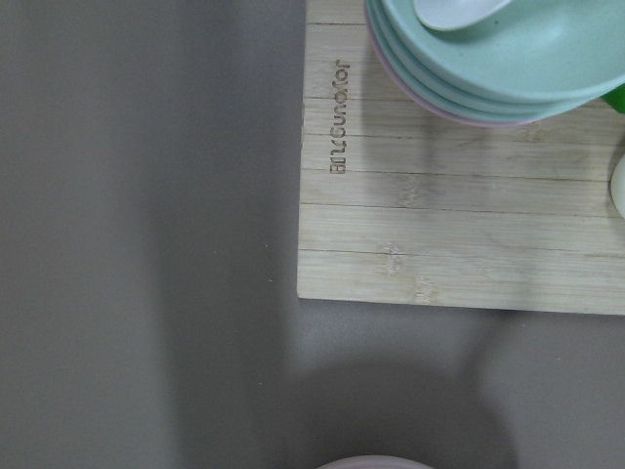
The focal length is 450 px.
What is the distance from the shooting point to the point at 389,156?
287 millimetres

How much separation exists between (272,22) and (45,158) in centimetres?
18.5

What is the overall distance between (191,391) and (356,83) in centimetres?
24.6

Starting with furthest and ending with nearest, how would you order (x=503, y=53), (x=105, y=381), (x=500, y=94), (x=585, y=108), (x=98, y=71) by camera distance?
(x=105, y=381)
(x=98, y=71)
(x=585, y=108)
(x=503, y=53)
(x=500, y=94)

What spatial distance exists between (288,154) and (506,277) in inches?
6.48

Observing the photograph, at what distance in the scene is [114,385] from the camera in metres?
0.34

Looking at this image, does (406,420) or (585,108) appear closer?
(585,108)

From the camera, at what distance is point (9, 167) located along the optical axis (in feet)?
1.05

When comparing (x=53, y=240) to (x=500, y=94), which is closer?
(x=500, y=94)

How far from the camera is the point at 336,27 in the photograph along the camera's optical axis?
279 millimetres

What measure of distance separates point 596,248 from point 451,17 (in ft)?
0.58

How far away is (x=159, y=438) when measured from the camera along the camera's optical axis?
13.37 inches

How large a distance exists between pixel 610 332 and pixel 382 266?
164 mm

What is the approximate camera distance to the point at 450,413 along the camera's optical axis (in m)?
0.32

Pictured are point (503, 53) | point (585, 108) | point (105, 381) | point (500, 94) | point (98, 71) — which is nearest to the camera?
point (500, 94)

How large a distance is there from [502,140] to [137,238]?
10.00 inches

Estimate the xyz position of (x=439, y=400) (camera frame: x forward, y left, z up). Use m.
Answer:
(0.321, -0.090, -0.119)

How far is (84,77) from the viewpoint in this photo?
1.015ft

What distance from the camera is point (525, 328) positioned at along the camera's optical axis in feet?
1.02

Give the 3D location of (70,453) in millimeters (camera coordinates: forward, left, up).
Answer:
(347, 187, -170)

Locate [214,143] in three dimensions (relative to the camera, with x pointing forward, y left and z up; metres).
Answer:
(0.309, 0.068, 0.062)

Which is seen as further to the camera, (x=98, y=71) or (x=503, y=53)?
(x=98, y=71)

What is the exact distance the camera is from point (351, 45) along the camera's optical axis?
0.28 m
